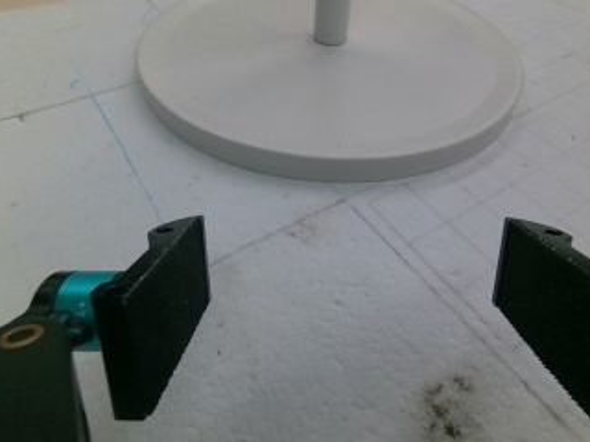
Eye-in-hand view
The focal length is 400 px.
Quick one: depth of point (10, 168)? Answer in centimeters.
16.8 cm
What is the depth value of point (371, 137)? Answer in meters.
0.169 m
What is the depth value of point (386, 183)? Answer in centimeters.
16.7 cm
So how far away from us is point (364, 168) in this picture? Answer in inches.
6.4 in
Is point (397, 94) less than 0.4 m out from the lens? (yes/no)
Yes
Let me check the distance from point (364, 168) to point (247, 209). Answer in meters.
0.050 m
